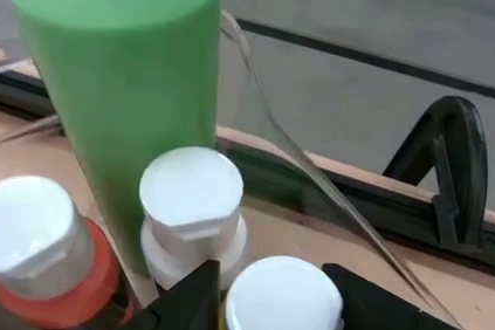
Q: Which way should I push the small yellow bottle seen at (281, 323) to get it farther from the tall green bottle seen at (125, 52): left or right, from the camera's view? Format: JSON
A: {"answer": "right"}
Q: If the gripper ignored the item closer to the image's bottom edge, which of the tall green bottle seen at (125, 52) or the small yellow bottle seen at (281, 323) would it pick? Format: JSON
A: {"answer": "the tall green bottle"}
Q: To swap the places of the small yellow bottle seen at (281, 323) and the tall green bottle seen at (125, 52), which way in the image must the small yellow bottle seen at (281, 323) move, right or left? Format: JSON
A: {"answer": "left"}
